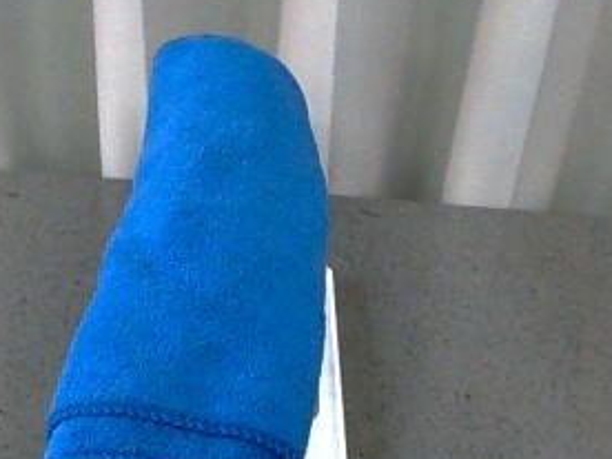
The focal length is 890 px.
- Quick one: depth of the point at (364, 165)?
- 0.711 m
- Let me know the depth of the point at (107, 120).
- 0.694 m
- How far is the point at (313, 32) from where the picture was taken?
- 0.644 m
